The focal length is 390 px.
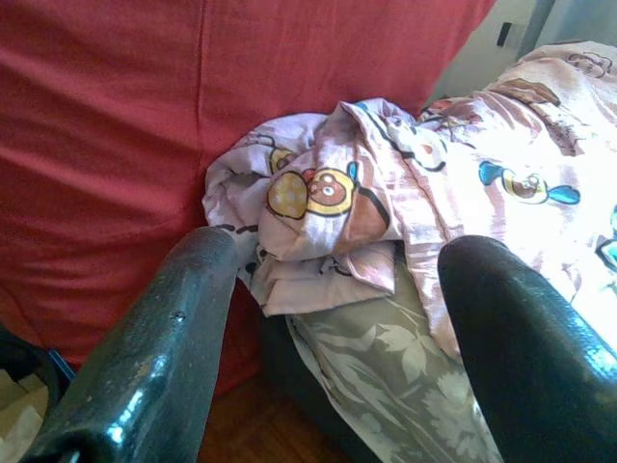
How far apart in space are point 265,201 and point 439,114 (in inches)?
23.82

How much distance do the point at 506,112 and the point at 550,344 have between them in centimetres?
95.3

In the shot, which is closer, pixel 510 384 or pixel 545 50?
pixel 510 384

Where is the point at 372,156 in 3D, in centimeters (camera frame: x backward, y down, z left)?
(-54.2, -10.9, -8.3)

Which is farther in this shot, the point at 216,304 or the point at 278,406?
the point at 278,406

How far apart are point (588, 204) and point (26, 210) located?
74.3 centimetres

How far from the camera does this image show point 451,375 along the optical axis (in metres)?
0.445

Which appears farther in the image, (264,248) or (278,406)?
(278,406)

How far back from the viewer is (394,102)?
853 mm

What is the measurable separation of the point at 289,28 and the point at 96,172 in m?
0.298

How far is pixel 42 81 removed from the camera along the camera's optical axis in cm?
34.2

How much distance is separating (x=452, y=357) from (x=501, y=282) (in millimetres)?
395

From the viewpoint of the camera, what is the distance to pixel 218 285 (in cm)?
8.5

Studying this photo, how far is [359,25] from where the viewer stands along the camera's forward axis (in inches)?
22.73

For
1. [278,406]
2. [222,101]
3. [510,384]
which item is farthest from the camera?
[278,406]

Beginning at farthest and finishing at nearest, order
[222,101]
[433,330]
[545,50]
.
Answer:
[545,50] → [222,101] → [433,330]

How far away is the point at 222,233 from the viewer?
10.0cm

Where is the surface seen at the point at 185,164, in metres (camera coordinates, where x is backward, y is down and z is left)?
(-0.540, -0.098, 0.180)

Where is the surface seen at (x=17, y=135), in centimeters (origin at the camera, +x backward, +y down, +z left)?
(-36.2, -9.5, 28.2)

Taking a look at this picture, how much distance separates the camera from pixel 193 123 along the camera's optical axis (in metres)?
0.500

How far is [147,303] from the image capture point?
0.066 m

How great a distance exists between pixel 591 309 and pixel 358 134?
0.382 metres

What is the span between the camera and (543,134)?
2.613 ft
